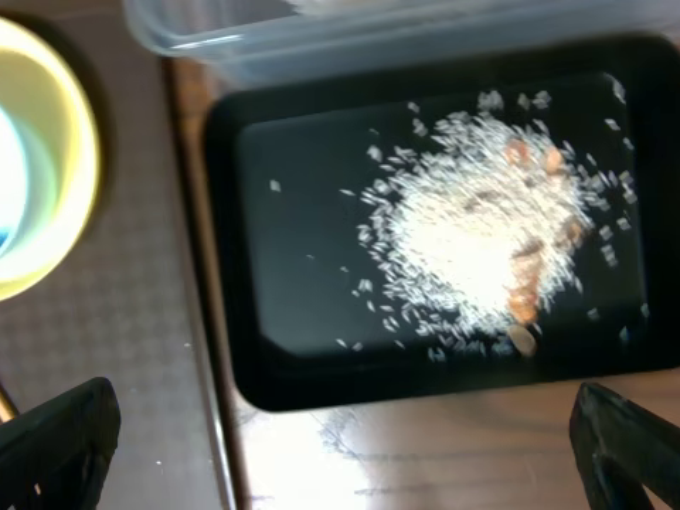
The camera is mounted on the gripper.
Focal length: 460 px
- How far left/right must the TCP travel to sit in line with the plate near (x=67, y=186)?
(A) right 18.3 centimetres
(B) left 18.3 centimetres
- (B)
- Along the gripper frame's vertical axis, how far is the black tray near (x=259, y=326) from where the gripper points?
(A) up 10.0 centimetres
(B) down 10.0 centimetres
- (B)
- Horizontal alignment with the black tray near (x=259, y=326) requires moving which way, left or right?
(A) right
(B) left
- (B)
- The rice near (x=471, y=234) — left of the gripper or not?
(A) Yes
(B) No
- (B)
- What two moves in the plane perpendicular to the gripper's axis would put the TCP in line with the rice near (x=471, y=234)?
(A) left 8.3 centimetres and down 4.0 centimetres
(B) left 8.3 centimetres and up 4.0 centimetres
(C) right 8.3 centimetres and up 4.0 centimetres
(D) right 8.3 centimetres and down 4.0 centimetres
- (D)
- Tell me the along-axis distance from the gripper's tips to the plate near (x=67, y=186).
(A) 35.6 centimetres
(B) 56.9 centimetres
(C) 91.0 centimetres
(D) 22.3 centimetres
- (D)
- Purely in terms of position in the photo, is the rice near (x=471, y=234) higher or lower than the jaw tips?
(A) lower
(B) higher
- (B)
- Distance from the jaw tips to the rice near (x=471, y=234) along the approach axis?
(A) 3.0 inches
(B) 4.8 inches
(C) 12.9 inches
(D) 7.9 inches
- (D)
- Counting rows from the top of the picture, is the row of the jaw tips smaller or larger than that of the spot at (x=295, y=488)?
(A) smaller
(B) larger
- (A)
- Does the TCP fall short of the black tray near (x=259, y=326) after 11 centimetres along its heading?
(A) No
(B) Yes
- (B)
